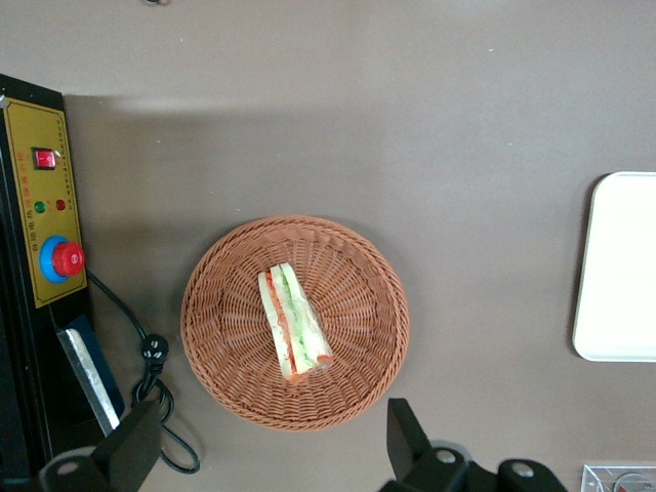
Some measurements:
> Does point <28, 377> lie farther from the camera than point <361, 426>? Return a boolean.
False
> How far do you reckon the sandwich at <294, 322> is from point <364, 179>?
208 mm
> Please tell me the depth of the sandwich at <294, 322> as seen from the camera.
473 mm
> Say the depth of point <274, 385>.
548 mm
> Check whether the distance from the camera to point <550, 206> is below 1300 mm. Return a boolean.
True
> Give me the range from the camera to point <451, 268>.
548 mm
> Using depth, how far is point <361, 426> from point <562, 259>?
370 mm
